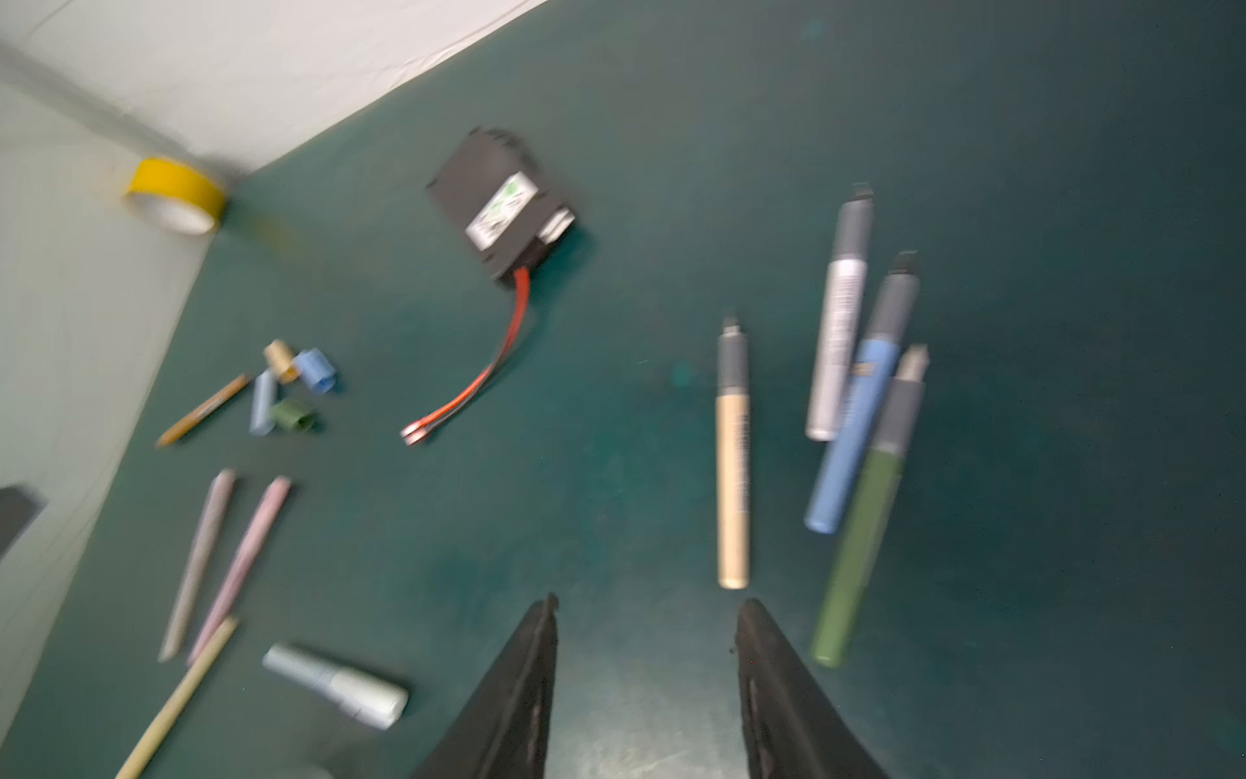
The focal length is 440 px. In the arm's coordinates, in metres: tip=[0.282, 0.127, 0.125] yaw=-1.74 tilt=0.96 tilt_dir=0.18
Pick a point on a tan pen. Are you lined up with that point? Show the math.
Tan pen: at (733, 345)
Spot straight below the gripper: (758, 600)
Error right in the image ≈ 0.003 m
Error up in the image ≈ 0.109 m
Image right, in the arm's axes = (cos(yaw), sin(yaw)) = (cos(-1.74), sin(-1.74)) = (-0.168, -0.986)
Image up, in the arm's axes = (-sin(yaw), cos(yaw)) = (0.986, -0.168)
Move = error right * image right + error up * image up = 0.003 * (-0.168, -0.986) + 0.109 * (0.986, -0.168) = (0.107, -0.021) m
Target = tip + move = (0.282, 0.127) + (0.107, -0.021) = (0.389, 0.106) m
Distance to move = sqrt(0.107^2 + (-0.021)^2) = 0.109 m
Lined up (within 0.02 m)? 0.109 >= 0.02, so no
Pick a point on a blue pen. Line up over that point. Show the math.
Blue pen: at (880, 345)
Spot straight below the gripper: (758, 600)
Error right in the image ≈ 0.065 m
Error up in the image ≈ 0.095 m
Image right, in the arm's axes = (cos(yaw), sin(yaw)) = (cos(-1.74), sin(-1.74)) = (-0.168, -0.986)
Image up, in the arm's axes = (-sin(yaw), cos(yaw)) = (0.986, -0.168)
Move = error right * image right + error up * image up = 0.065 * (-0.168, -0.986) + 0.095 * (0.986, -0.168) = (0.083, -0.080) m
Target = tip + move = (0.282, 0.127) + (0.083, -0.080) = (0.365, 0.047) m
Distance to move = sqrt(0.083^2 + (-0.080)^2) = 0.115 m
Lined up before moving (within 0.02 m)? 0.115 >= 0.02, so no
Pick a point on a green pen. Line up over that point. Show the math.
Green pen: at (884, 458)
Spot straight below the gripper: (758, 600)
Error right in the image ≈ 0.058 m
Error up in the image ≈ 0.051 m
Image right, in the arm's axes = (cos(yaw), sin(yaw)) = (cos(-1.74), sin(-1.74)) = (-0.168, -0.986)
Image up, in the arm's axes = (-sin(yaw), cos(yaw)) = (0.986, -0.168)
Move = error right * image right + error up * image up = 0.058 * (-0.168, -0.986) + 0.051 * (0.986, -0.168) = (0.041, -0.066) m
Target = tip + move = (0.282, 0.127) + (0.041, -0.066) = (0.323, 0.061) m
Distance to move = sqrt(0.041^2 + (-0.066)^2) = 0.078 m
Lined up before moving (within 0.02 m)? 0.078 >= 0.02, so no
